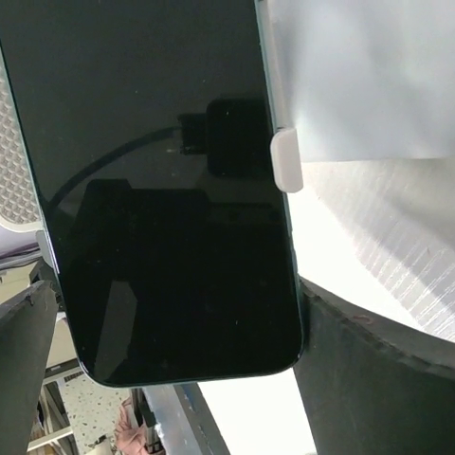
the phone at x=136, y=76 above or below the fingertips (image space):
above
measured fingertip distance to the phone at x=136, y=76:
7 centimetres
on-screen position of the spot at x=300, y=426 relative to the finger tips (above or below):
below
